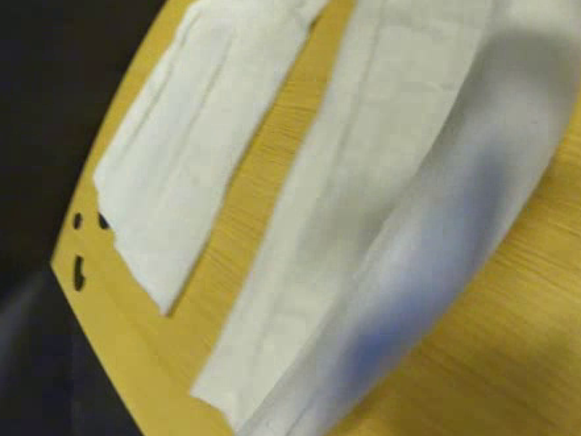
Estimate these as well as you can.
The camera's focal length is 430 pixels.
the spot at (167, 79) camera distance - 416 mm.
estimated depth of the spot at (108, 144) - 493 mm.
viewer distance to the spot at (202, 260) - 305 mm.
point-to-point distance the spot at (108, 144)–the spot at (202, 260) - 288 mm.
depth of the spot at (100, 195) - 451 mm.
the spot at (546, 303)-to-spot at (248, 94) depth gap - 172 mm.
